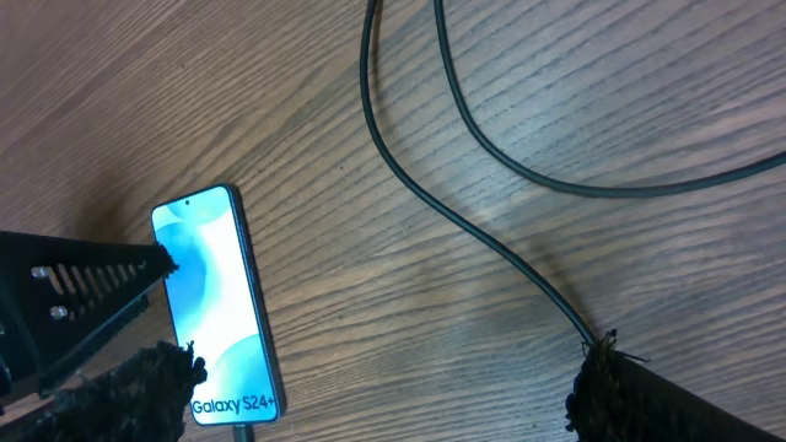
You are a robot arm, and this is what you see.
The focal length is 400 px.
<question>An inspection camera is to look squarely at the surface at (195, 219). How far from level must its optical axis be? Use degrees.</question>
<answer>89</answer>
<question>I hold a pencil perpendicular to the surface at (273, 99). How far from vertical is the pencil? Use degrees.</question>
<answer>0</answer>
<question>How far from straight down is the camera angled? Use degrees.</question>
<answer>19</answer>
